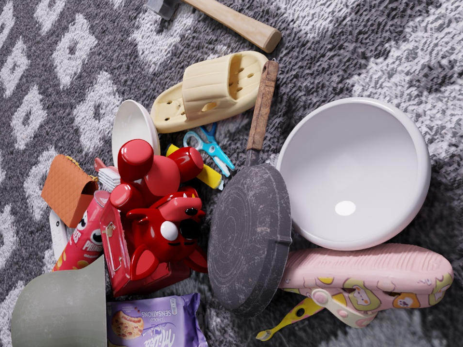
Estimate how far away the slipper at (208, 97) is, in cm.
73.0
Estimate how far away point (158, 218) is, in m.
0.604
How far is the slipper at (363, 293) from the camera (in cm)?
49.4
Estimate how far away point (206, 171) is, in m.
0.743
